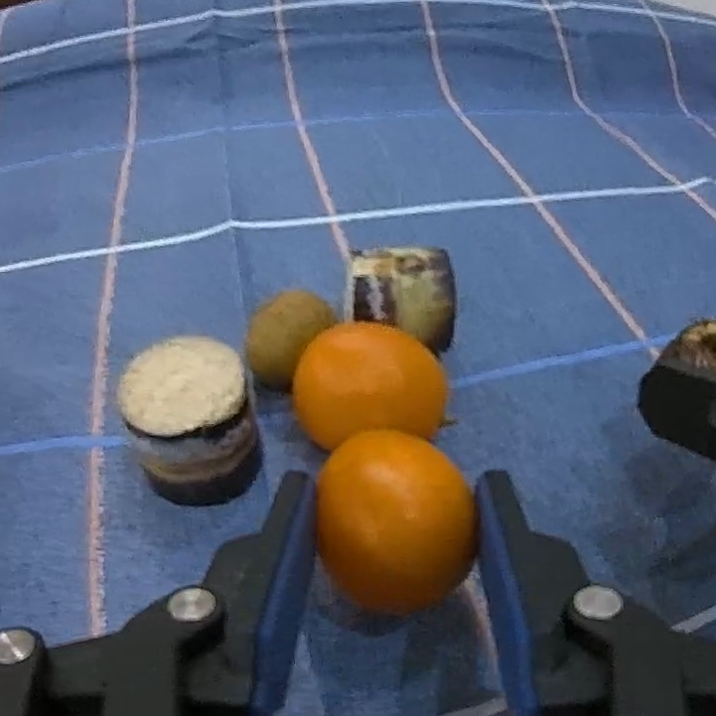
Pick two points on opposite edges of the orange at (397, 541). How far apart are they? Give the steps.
Actual span ≈ 3.7 cm
Edges: (394, 430), (399, 613)
Apparent span = √((399 - 394)² + (613 - 430)²) = 183 px
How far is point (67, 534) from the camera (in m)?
0.133
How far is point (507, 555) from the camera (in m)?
0.091
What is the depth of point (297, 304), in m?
0.168
